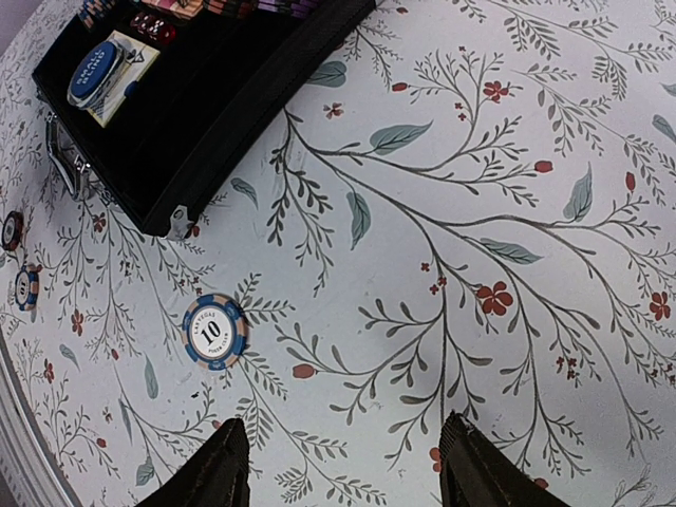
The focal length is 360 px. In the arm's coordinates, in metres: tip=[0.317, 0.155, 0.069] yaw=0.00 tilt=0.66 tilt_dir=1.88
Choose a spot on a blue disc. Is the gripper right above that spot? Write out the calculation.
Blue disc: pixel (90, 74)
Where the gripper would land: (376, 392)
Gap right in the picture ≈ -0.190 m
Gap up in the picture ≈ 0.200 m
Picture right, in the arm's axes = (cos(yaw), sin(yaw)) = (cos(0.00), sin(0.00)) = (1.000, 0.000)
Picture up, in the arm's axes = (-sin(yaw), cos(yaw)) = (0.000, 1.000)
Move = gap right × picture right + gap up × picture up = -0.190 × (1.000, 0.000) + 0.200 × (0.000, 1.000) = (-0.190, 0.200) m
Goal = tip + move = (0.317, 0.155) + (-0.190, 0.200) = (0.127, 0.355) m
Length of the move = √((-0.190)² + 0.200²) = 0.276 m
Lined up (within 0.02 m)? 0.276 ≥ 0.02, so no
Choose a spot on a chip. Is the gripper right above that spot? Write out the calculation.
Chip: pixel (214, 333)
Where the gripper would land: (376, 392)
Gap right in the picture ≈ -0.083 m
Gap up in the picture ≈ 0.026 m
Picture right, in the arm's axes = (cos(yaw), sin(yaw)) = (cos(0.00), sin(0.00)) = (1.000, 0.000)
Picture up, in the arm's axes = (-sin(yaw), cos(yaw)) = (0.000, 1.000)
Move = gap right × picture right + gap up × picture up = -0.083 × (1.000, 0.000) + 0.026 × (0.000, 1.000) = (-0.083, 0.026) m
Goal = tip + move = (0.317, 0.155) + (-0.083, 0.026) = (0.234, 0.181) m
Length of the move = √((-0.083)² + 0.026²) = 0.087 m
Lined up (within 0.02 m)? 0.087 ≥ 0.02, so no
